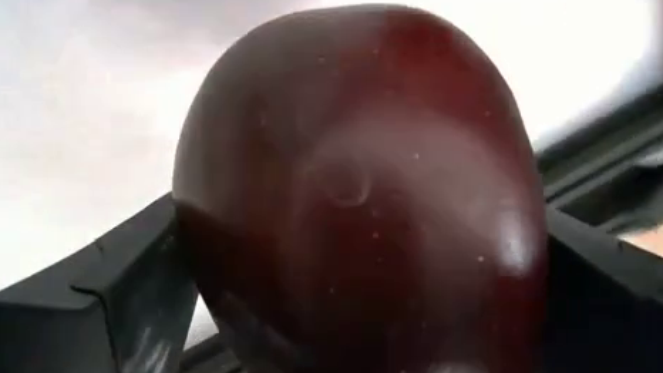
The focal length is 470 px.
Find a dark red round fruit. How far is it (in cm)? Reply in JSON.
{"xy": [357, 194], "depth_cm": 6.4}
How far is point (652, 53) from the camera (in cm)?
22.1
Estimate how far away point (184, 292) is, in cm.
8.9
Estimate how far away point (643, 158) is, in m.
0.236
